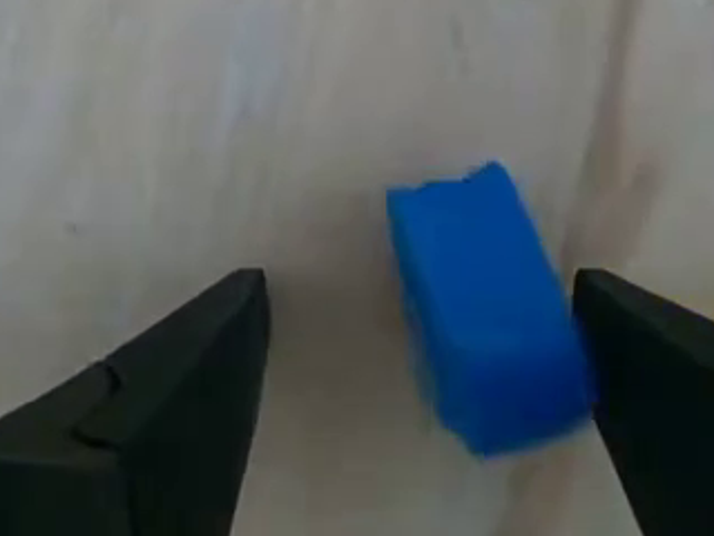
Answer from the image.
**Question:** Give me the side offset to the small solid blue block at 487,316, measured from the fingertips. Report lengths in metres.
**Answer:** right by 0.008

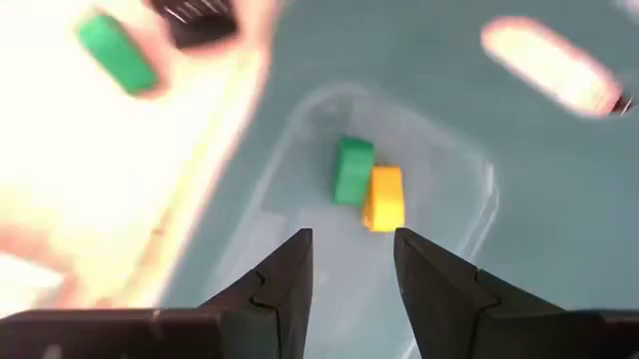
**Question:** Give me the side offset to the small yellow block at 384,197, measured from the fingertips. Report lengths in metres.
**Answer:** right by 0.024

